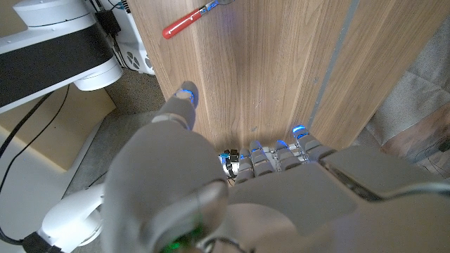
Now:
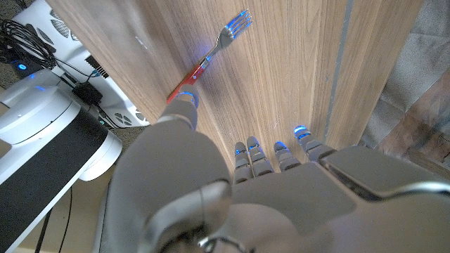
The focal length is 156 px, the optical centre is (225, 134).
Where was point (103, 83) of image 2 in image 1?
[124, 17]
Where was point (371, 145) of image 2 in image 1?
hidden
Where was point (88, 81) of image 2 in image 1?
[112, 10]
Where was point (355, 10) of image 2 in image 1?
[355, 21]
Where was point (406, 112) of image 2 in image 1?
[382, 145]
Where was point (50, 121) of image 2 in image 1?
[65, 20]
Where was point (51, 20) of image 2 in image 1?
out of view
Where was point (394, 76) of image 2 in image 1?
[382, 108]
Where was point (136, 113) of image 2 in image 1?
[146, 58]
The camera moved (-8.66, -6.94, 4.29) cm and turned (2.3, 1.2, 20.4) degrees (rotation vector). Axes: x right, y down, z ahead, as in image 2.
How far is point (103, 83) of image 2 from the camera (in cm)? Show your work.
Same point in image 1: (124, 17)
Lens distortion: small, but non-square pixels can throw off triangulation
Depth by eye: about 72.7 cm
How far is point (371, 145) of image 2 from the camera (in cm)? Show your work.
Same point in image 1: hidden, so can't triangulate
Depth by eye: about 74.3 cm
